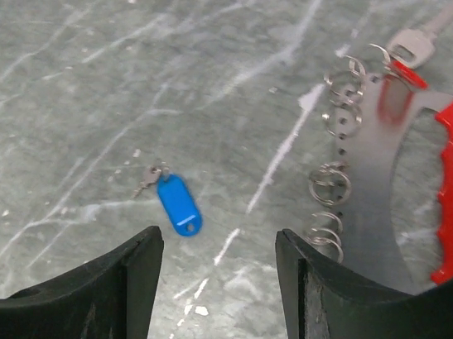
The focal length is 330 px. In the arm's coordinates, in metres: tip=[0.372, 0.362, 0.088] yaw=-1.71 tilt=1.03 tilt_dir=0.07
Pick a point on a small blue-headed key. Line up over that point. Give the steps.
Small blue-headed key: pixel (184, 213)
Going straight down, the gripper lands at: (263, 231)
Gap right in the picture ≈ -0.056 m
Gap up in the picture ≈ 0.012 m
Picture right, in the arm's axes = (cos(yaw), sin(yaw)) = (cos(-1.71), sin(-1.71)) = (-0.139, -0.990)
Picture up, in the arm's axes = (-sin(yaw), cos(yaw)) = (0.990, -0.139)
Move = gap right × picture right + gap up × picture up = -0.056 × (-0.139, -0.990) + 0.012 × (0.990, -0.139) = (0.020, 0.054) m
Target = tip + move = (0.372, 0.362) + (0.020, 0.054) = (0.392, 0.416) m
Distance to move = √(0.020² + 0.054²) = 0.058 m
Lined up to begin with (within 0.02 m)? 0.058 ≥ 0.02, so no
